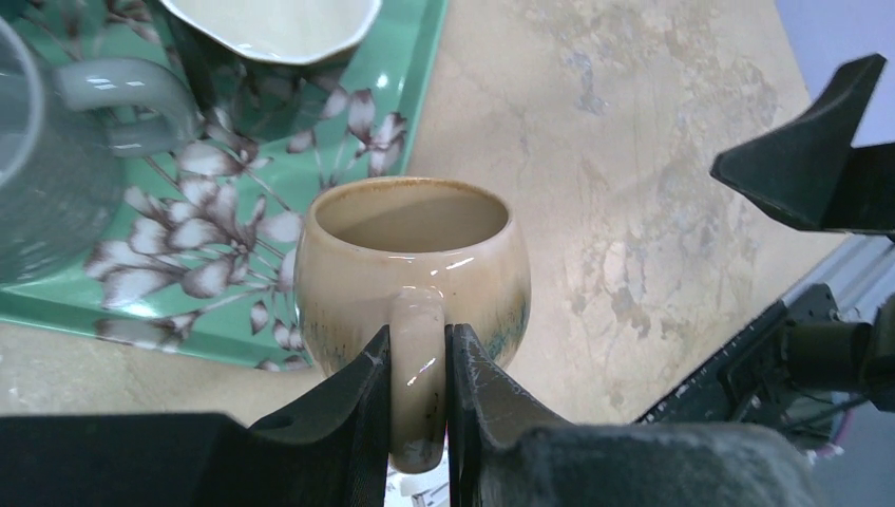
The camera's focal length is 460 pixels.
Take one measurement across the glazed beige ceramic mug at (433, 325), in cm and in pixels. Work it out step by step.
Real size ≈ 8.7 cm
Edges: (300, 325), (526, 325)
Size in the image = 526 - 300 = 226 px
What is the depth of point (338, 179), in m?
0.273
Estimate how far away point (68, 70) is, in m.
0.158
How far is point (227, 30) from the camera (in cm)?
14.9
